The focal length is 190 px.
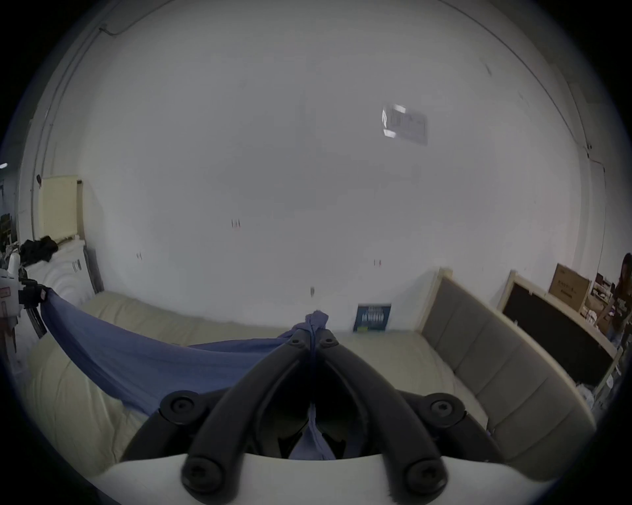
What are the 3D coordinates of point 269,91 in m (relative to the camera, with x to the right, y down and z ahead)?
(-0.187, -0.641, 0.541)

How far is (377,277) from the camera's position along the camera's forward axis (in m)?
0.80

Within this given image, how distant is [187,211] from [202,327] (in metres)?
0.53

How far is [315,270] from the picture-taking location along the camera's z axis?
2.532ft

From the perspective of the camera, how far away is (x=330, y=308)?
2.735 ft

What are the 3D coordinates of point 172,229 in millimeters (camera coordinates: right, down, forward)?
(-642, -107, 675)

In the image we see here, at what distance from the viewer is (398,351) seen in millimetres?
680

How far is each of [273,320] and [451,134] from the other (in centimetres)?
124.7

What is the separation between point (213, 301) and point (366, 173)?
0.89 m

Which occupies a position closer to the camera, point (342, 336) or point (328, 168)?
point (328, 168)

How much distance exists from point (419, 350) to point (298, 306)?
582mm

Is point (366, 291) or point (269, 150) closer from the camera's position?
point (269, 150)

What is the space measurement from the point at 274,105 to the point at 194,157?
1.271 ft

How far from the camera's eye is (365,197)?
695mm

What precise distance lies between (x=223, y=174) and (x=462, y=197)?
1.08 metres

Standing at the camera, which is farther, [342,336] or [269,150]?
[342,336]

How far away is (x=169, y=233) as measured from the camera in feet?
2.23

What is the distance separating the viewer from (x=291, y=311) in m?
0.83

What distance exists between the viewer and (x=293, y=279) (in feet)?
2.56

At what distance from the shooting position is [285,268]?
2.501 ft

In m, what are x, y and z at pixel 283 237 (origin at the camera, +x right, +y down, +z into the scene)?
(-0.127, -0.062, 0.723)
